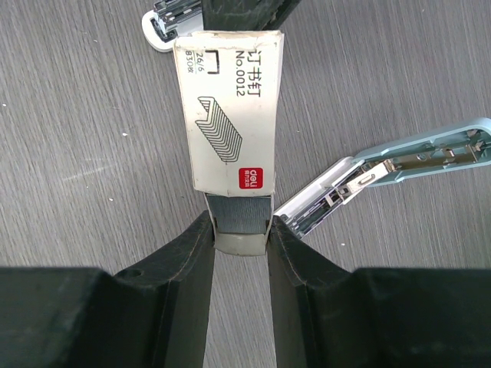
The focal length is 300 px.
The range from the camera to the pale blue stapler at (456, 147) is 19 centimetres.
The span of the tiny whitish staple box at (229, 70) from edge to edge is 3 centimetres.
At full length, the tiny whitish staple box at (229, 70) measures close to 5 centimetres.
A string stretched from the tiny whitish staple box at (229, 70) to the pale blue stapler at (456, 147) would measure 17 centimetres.
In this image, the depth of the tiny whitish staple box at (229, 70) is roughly 9 centimetres.
